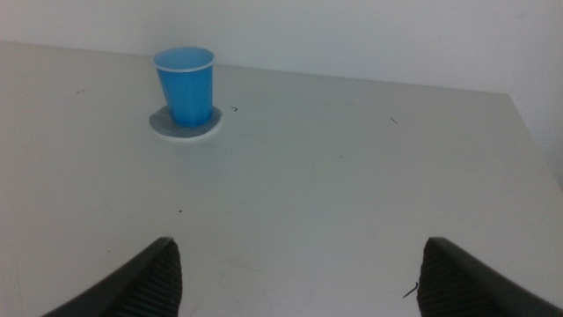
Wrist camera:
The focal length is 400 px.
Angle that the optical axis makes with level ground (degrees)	35°
